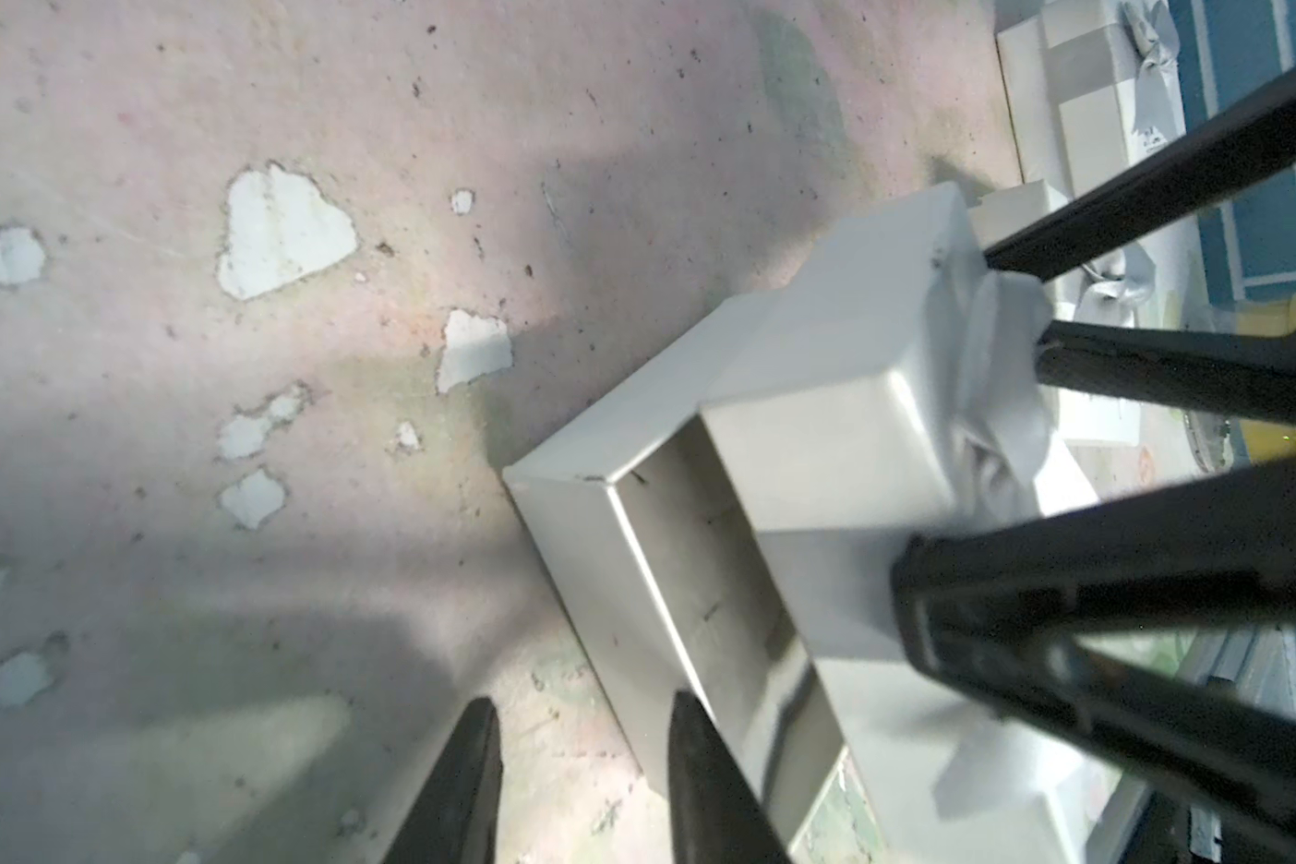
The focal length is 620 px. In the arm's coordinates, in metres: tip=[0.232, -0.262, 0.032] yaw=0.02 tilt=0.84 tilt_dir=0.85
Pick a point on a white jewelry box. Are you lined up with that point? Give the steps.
White jewelry box: pixel (582, 525)
Where the gripper would land if lowered straight down: (522, 668)
Gap right in the picture ≈ 0.000 m
Gap up in the picture ≈ 0.025 m
Picture right, in the arm's axes = (cos(yaw), sin(yaw)) = (cos(0.02), sin(0.02)) = (1.000, 0.020)
Picture up, in the arm's axes = (-sin(yaw), cos(yaw)) = (-0.020, 1.000)
Move = gap right × picture right + gap up × picture up = 0.000 × (1.000, 0.020) + 0.025 × (-0.020, 1.000) = (-0.001, 0.025) m
Goal = tip + move = (0.232, -0.262) + (-0.001, 0.025) = (0.231, -0.237) m
Distance to move = √((-0.001)² + 0.025²) = 0.025 m
Lined up (within 0.02 m)? 0.025 ≥ 0.02, so no
